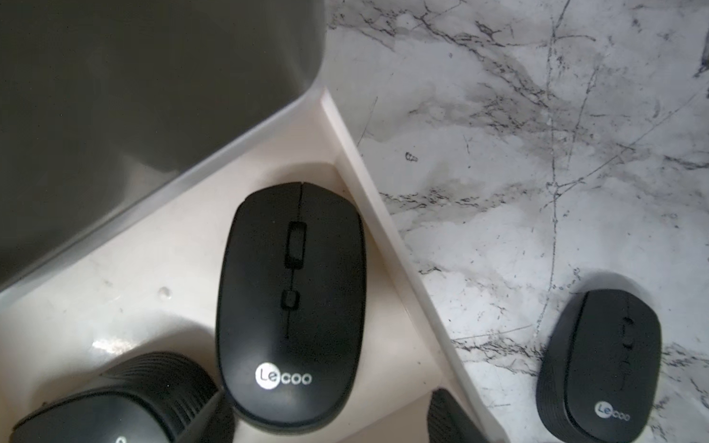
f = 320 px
The distance between the camera and pixel (x=654, y=16) comes out to 0.237 meters.
The estimated distance from pixel (x=244, y=296) to pixel (x=677, y=33) is 0.318 meters.
Between pixel (x=230, y=254) and pixel (x=677, y=33), the one closer to the camera is pixel (x=230, y=254).
From where the picture was taken, pixel (x=522, y=393) is about 0.227 meters away.
